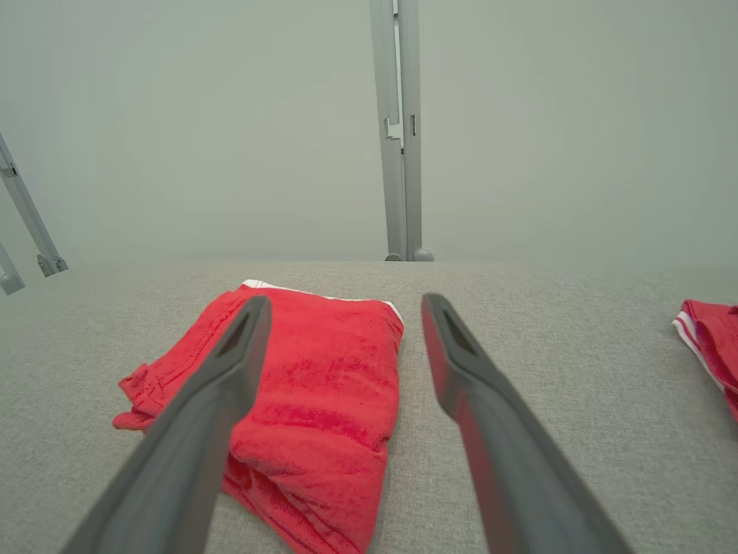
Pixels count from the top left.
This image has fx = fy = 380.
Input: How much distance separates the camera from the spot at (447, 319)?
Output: About 9.9cm
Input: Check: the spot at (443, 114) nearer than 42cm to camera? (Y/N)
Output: N
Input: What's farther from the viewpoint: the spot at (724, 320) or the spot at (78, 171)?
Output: The spot at (78, 171)
